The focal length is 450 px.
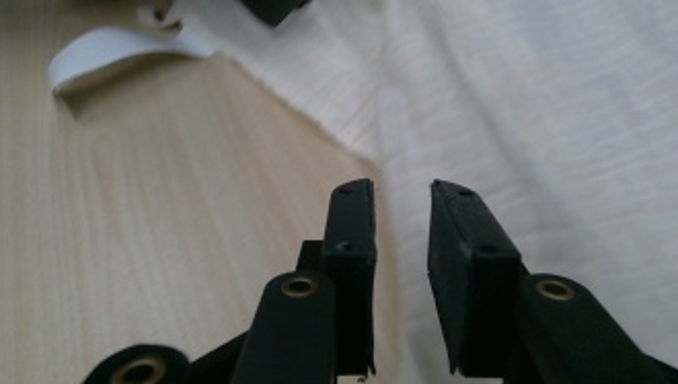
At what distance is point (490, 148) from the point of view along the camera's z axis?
19.1cm

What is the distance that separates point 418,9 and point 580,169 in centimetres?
12.8

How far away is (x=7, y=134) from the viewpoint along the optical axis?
0.742 ft

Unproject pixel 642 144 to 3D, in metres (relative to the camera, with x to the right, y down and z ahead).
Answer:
(0.129, -0.020, 0.184)

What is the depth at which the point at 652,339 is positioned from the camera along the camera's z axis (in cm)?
14.3

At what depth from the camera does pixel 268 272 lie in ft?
0.562

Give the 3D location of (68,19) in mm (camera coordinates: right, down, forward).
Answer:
(-166, -106, 277)

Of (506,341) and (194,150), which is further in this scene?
(194,150)

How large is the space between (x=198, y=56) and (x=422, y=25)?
4.83 inches

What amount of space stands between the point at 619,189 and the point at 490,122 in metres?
0.059

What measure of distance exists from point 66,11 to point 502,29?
0.863 ft

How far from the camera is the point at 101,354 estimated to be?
6.36 inches

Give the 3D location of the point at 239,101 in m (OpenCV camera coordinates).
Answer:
(-0.049, -0.045, 0.222)

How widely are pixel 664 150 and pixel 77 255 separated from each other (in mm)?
247

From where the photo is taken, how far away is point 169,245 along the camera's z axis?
18.2 cm

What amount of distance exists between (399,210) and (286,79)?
0.099m

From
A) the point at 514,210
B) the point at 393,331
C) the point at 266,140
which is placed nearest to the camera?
the point at 393,331

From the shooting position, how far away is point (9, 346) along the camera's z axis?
16.7 cm

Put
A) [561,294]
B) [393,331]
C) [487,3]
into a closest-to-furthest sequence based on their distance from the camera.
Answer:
[561,294] < [393,331] < [487,3]

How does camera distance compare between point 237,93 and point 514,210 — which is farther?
point 237,93

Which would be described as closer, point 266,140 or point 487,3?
point 266,140

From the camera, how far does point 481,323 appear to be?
0.072 metres

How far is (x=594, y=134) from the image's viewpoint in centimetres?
18.9
